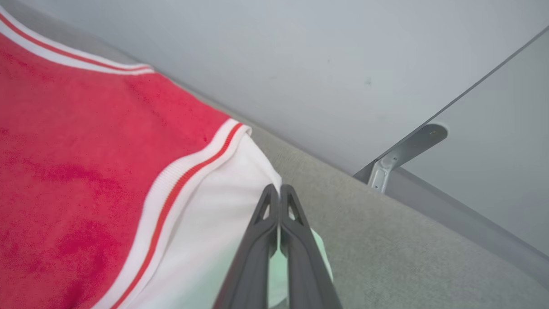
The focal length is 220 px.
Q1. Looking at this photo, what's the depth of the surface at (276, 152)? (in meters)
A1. 0.218

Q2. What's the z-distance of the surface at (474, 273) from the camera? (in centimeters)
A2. 20.2

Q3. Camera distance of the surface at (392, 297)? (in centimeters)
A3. 17.7

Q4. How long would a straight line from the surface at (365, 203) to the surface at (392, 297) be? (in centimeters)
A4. 7.6

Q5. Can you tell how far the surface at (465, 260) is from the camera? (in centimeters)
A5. 20.6

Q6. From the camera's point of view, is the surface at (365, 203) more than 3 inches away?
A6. Yep

